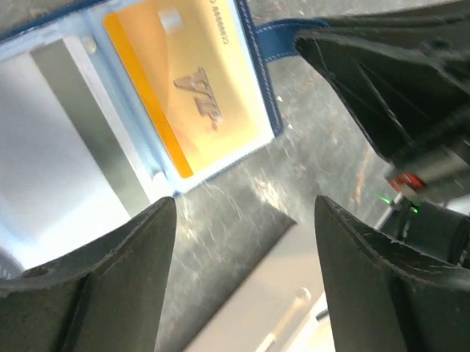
To be in line with the wallet located at [74, 119], the fingertips should slide 2.7 inches to the left.
To be level with the wallet located at [74, 119], the gripper must still advance 0.8 inches.
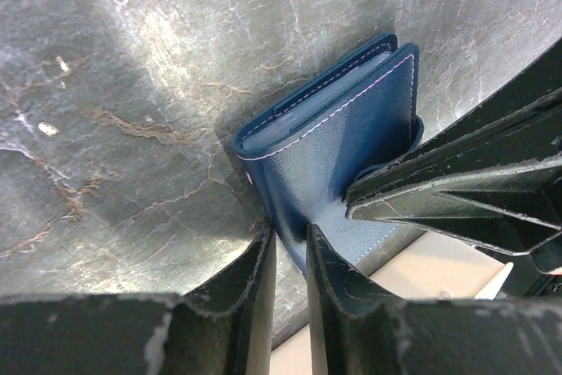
To be in line with the wallet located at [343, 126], the fingertips should slide 0.8 inches to the right.
To be level with the wallet, the gripper must still advance 0.7 inches.
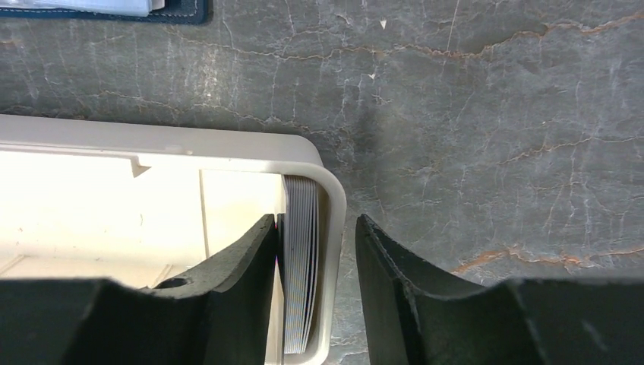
To be in line with the white tray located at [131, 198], the fingertips should slide 4.0 inches to the left.
To be level with the white tray, the gripper must still advance 1.0 inches.
